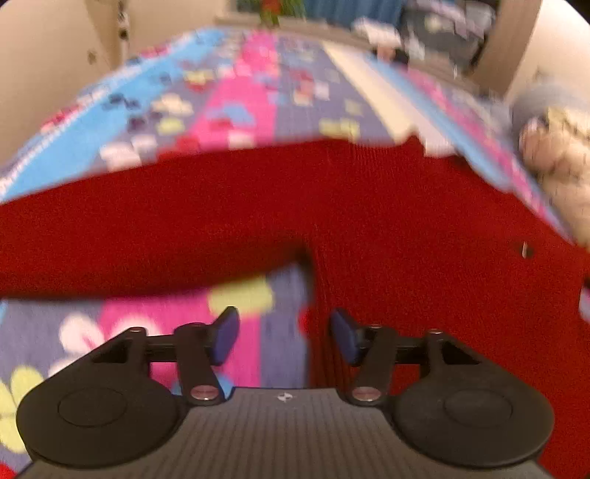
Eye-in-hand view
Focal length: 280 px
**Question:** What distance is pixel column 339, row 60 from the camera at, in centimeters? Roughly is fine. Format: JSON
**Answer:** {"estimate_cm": 80}

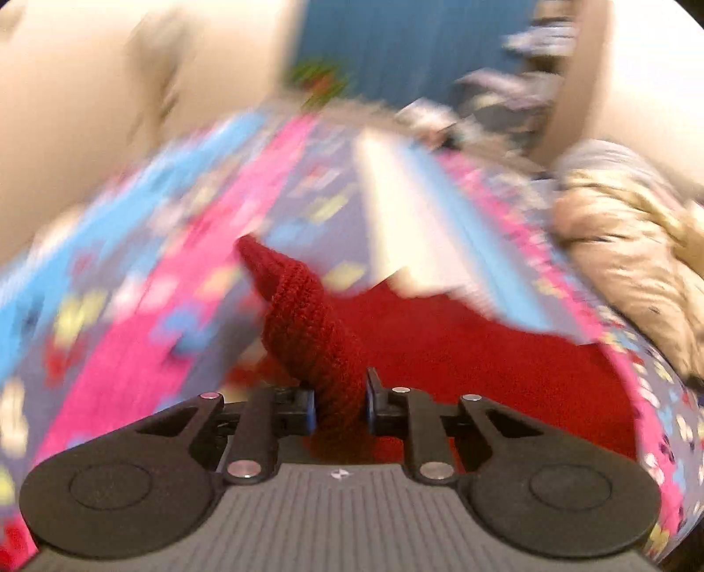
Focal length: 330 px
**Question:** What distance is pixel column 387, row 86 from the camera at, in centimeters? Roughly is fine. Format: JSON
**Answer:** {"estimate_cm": 218}

